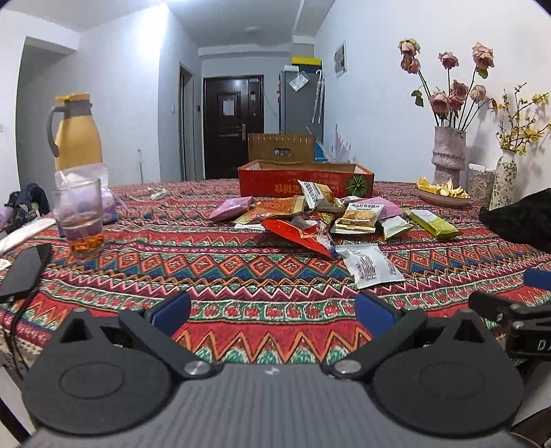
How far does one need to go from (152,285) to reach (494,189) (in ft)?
2.682

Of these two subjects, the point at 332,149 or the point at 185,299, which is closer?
the point at 185,299

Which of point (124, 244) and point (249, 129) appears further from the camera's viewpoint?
point (249, 129)

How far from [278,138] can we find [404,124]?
0.739 meters

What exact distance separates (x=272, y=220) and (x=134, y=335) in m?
0.266

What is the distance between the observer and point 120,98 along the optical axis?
7.733ft

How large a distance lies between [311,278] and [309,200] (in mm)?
169

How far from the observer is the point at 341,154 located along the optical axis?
2442mm

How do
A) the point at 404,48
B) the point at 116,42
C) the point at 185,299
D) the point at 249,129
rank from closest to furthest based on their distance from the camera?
the point at 185,299, the point at 404,48, the point at 116,42, the point at 249,129

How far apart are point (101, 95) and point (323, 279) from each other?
3411 millimetres

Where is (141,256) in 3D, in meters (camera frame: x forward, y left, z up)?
(0.314, 0.178, -0.036)

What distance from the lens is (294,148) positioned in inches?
56.08

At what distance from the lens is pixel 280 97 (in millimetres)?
2969

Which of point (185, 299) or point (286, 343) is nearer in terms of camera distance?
point (185, 299)

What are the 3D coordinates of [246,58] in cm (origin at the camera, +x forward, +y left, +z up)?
(412.7, 52.4, 326.1)

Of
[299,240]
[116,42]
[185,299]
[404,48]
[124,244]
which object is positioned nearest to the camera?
[185,299]

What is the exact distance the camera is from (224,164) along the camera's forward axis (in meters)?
4.873

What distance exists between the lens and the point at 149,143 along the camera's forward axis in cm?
259.9

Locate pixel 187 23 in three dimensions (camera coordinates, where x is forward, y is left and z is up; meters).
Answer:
(2.697, 1.259, 3.005)

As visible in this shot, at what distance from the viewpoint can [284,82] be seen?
9.429ft

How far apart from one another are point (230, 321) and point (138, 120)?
304.7cm

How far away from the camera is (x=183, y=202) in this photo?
58.4 centimetres

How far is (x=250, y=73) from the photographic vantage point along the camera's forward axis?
13.985 ft
